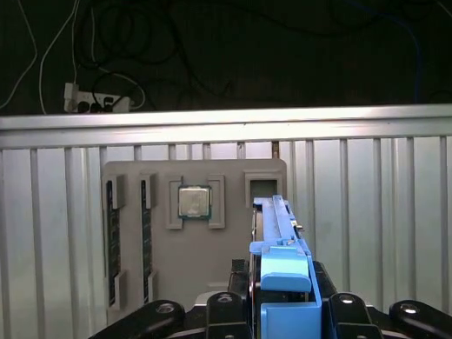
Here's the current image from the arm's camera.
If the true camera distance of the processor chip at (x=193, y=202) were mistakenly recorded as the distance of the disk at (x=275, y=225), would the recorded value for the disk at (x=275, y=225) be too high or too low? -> Too high
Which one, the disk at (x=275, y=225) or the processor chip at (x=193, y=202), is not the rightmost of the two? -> The processor chip
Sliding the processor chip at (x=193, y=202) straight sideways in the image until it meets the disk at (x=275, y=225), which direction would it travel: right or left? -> Right
